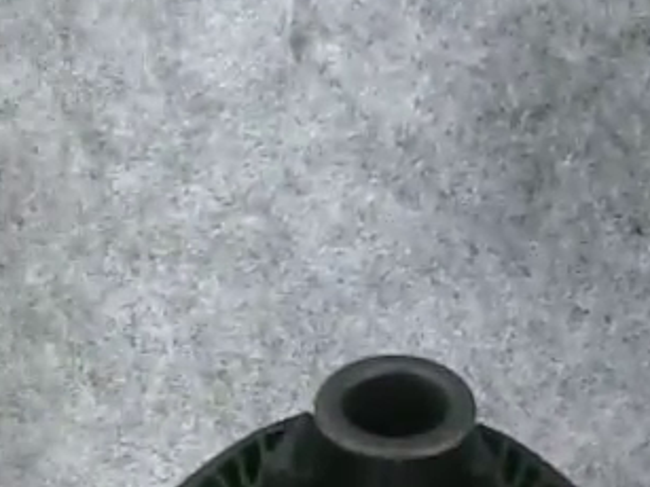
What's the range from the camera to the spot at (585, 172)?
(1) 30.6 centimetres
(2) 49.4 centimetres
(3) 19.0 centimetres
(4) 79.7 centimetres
3
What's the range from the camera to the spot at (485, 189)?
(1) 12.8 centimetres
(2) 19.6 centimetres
2
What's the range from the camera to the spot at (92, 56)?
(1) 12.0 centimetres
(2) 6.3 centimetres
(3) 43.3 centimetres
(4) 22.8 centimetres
4
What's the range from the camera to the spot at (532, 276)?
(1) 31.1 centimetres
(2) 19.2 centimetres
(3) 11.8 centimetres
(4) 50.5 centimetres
2
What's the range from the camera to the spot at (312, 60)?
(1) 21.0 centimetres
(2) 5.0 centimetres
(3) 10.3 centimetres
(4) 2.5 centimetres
1
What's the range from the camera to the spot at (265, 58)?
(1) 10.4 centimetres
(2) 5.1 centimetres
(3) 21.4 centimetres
3
